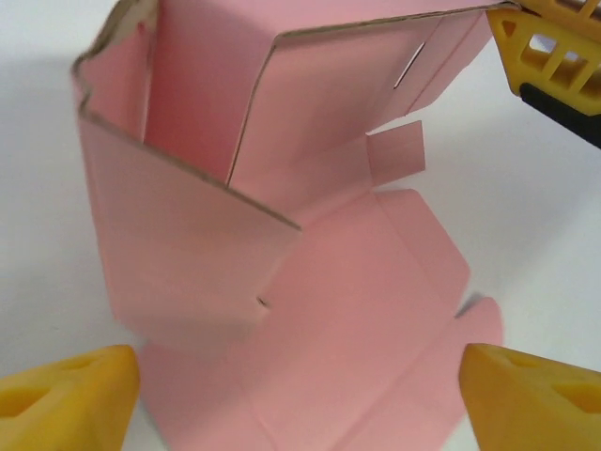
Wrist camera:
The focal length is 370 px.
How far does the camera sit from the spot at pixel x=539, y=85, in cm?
11.9

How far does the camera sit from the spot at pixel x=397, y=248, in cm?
24.7

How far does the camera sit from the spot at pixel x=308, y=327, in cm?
19.6

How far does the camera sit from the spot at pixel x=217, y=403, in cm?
16.3

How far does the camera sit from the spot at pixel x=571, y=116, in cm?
11.5

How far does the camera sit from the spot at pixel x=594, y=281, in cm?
32.5

